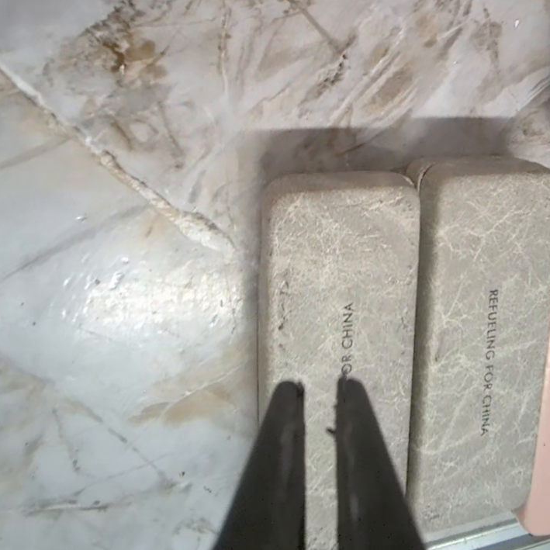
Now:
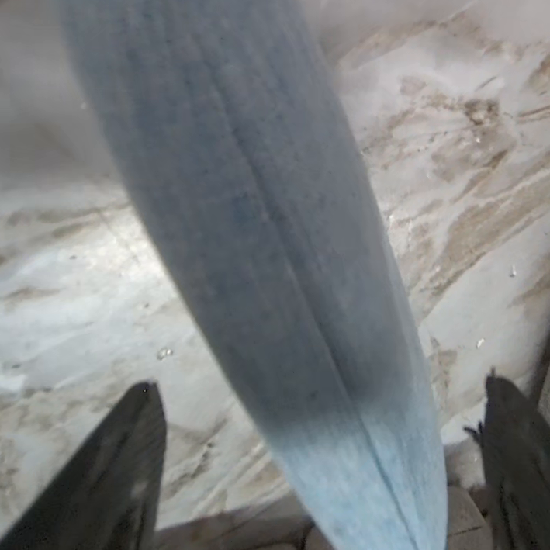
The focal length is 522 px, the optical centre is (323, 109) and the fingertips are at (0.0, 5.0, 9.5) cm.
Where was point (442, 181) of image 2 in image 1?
out of view
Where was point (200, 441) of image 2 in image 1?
[338, 51]
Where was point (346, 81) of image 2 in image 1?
out of view
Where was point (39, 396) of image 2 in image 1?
out of view
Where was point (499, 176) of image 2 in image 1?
out of view
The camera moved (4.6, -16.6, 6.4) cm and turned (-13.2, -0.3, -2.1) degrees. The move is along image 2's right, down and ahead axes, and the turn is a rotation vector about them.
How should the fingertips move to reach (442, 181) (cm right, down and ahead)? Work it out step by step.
Same point in image 1: out of view, so can't triangulate
Depth ~ 14.6 cm
Right of the camera = (x - centre x) * depth / focal length = (442 - 323) * 14.6 / 522 = 3.3 cm
Down from the camera = (y - centre y) * depth / focal length = (181 - 109) * 14.6 / 522 = 2.0 cm
From the fingertips = (right, down, depth) - fingertips = (3.3, 2.0, 14.6) - (0.0, 5.0, 9.5) = (3.3, -3.0, 5.1) cm
Is that point where the fingertips would close? no
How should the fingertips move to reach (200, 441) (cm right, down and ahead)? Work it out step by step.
Same point in image 1: (338, 51)
Lens distortion: small
Without the rotation = (338, 51) rotated by (13.2, 0.3, 2.1) degrees = (346, -76)
Disparity in y = -76 - 441 = -517 px
Pixels from centre = -76 - 109 = -185 px
Depth = (focal length * move down - pixels from centre * move ahead) / disparity = (522 * (-16.6) - (-185) * 6.4) / (-517) = (-8665.2 - (-1184)) / (-517) = -7481.2 / (-517) = 14.5 cm
Right of the camera ~ -3.4 cm
Down from the camera ~ 8.6 cm
From the fingertips = (right, down, depth) - fingertips = (-3.4, 8.6, 14.5) - (0.0, 5.0, 9.5) = (-3.4, 3.6, 5.0) cm
Is that point where the fingertips would close? no
